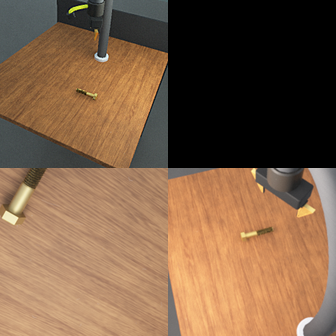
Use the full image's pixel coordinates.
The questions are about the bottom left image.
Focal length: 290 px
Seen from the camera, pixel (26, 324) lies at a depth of 502 mm.
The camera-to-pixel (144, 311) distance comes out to 501 mm.
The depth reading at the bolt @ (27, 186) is 378 mm.
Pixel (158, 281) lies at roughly 476 mm from the camera.
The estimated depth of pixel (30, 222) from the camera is 425 mm.
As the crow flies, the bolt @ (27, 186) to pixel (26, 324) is 245 mm.
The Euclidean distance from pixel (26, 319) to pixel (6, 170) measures 247 mm.
